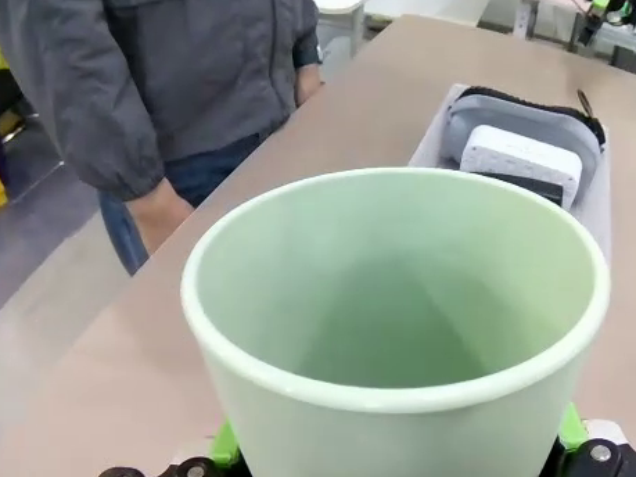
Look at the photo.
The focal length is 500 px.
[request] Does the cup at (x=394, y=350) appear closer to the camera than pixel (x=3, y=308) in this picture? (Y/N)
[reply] Y
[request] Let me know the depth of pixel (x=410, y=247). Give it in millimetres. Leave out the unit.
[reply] 120
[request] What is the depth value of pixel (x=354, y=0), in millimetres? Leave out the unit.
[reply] 1140
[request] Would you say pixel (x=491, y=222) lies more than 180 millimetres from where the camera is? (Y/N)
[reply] N
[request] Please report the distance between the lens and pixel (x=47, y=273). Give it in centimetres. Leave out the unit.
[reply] 155.0
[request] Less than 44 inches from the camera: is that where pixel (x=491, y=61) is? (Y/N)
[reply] Y
